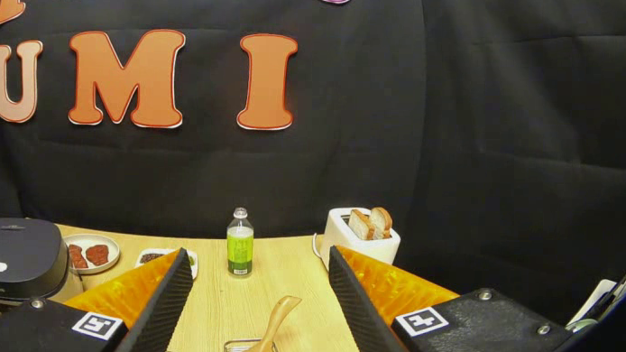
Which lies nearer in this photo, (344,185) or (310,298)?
(310,298)

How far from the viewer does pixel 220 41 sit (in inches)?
27.87

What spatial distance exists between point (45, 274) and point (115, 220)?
568 mm

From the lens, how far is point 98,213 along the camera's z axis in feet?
2.562

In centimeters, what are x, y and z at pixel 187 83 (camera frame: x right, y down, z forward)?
(-35.3, -29.2, 72.2)

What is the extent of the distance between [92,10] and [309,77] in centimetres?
75.2

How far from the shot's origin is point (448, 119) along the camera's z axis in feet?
3.016

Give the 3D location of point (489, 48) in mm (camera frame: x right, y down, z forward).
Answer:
(601, -414, 724)

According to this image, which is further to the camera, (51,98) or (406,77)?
(406,77)

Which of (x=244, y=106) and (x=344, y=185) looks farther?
(x=344, y=185)

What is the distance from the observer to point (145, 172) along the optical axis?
0.786m

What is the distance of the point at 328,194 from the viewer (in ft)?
3.192

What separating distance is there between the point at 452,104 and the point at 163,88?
0.941 metres

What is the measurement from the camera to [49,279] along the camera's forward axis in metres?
0.296

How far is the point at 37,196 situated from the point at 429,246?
1.463 meters

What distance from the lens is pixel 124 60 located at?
2.138 feet

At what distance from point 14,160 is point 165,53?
76.6 centimetres

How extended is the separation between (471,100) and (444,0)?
1.471 feet

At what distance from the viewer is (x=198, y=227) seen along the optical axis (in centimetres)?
88.9

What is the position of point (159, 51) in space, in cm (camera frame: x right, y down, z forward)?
(-43.3, -39.4, 66.7)

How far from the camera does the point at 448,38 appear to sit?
856mm
